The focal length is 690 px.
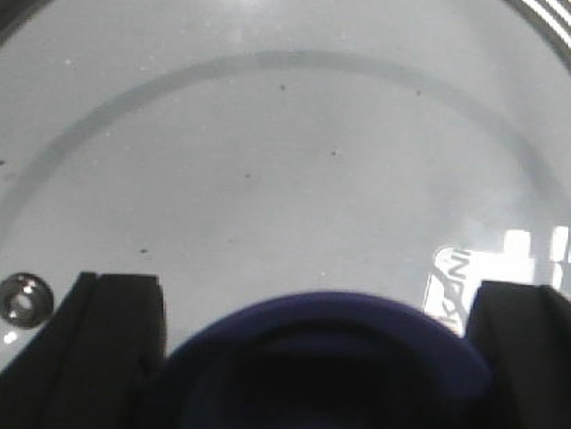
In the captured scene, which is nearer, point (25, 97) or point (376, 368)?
point (376, 368)

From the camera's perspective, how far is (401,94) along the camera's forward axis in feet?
0.573

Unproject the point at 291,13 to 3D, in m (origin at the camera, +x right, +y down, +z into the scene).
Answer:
(0.001, -0.050, 0.169)

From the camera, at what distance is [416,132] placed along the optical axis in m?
0.177

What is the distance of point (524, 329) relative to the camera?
102 millimetres

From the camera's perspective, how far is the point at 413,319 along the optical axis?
0.100 m

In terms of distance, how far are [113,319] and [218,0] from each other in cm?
9.6

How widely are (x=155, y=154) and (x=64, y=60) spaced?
0.031m

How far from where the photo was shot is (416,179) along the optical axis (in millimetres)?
180

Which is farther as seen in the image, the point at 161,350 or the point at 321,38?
the point at 321,38

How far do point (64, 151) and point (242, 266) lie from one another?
5.3 cm

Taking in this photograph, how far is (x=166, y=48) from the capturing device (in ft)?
0.553

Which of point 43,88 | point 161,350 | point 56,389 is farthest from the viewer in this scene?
point 43,88

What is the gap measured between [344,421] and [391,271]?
0.084 meters

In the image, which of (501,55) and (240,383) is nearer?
(240,383)

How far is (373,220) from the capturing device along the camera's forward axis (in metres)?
0.181

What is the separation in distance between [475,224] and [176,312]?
83mm

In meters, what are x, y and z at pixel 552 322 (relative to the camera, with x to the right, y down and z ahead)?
(0.040, 0.016, 0.102)

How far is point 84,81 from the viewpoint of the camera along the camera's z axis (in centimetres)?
16.9

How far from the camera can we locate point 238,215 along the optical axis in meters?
0.179

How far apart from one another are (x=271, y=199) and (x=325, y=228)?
0.016 m

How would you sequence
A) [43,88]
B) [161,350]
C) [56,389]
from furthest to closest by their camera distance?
[43,88], [161,350], [56,389]

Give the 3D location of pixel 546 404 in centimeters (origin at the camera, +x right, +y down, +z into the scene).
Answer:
(3.4, 2.4, 8.9)
